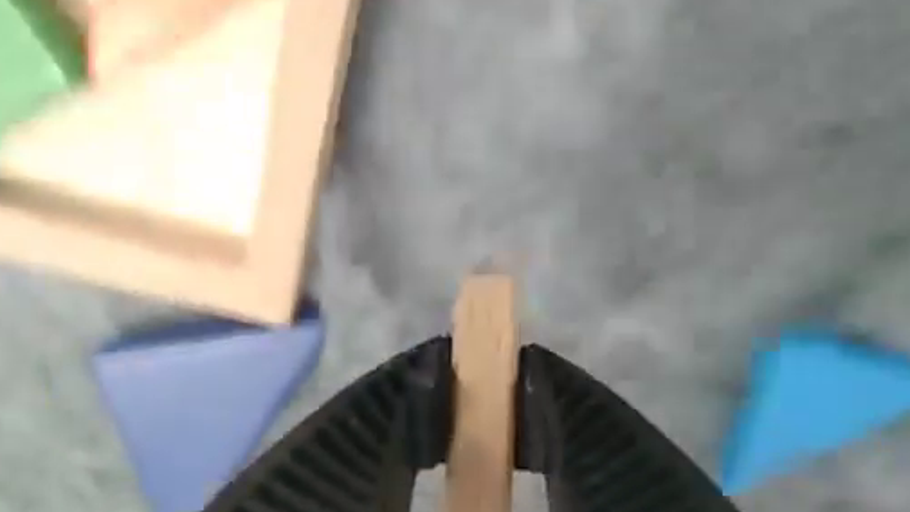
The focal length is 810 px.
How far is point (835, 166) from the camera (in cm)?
14.2
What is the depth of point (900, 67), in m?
0.135
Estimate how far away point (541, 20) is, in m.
0.132
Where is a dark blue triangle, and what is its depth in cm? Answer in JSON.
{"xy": [199, 388], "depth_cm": 15.7}
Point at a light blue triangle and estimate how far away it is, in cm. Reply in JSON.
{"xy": [828, 388], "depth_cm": 15.0}
